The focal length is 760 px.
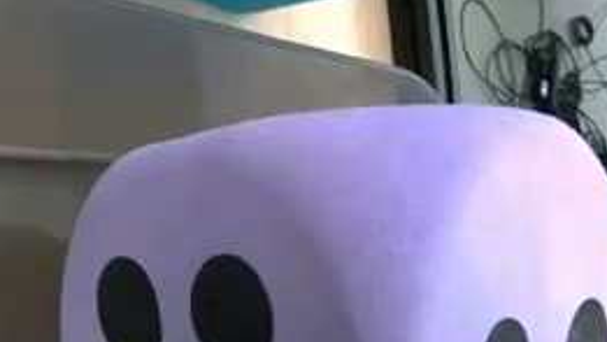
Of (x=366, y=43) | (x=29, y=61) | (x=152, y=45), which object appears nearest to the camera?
(x=29, y=61)

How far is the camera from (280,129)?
0.348 ft

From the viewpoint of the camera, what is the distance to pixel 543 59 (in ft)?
8.188

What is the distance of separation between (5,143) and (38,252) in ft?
0.095

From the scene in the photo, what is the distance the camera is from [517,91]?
236.5 centimetres

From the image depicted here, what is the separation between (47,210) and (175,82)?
62 millimetres

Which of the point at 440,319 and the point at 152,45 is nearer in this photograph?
the point at 440,319

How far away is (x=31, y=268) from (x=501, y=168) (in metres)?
0.133

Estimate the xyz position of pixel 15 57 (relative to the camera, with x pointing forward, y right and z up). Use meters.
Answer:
(0.199, -0.075, 0.029)

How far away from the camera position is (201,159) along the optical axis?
10.7cm

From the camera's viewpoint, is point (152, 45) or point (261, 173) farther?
point (152, 45)

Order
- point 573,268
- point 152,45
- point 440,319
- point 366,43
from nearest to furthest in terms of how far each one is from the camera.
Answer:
1. point 440,319
2. point 573,268
3. point 152,45
4. point 366,43

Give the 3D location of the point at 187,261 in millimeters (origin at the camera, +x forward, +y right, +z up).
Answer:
(107, -17, -13)

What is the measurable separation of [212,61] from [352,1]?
8.7cm

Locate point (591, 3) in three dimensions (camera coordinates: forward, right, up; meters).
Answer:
(2.882, 1.068, 0.612)

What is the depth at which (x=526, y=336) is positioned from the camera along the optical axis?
0.102 m

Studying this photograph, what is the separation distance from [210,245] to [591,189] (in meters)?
0.061

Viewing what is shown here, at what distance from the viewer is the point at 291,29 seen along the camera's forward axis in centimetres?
28.6

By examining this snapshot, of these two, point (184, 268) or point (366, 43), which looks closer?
point (184, 268)

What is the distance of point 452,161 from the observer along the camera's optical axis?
10.1 cm

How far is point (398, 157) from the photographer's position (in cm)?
9.9

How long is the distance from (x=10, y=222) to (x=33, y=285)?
17 mm

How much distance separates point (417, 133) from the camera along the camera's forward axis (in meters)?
0.104
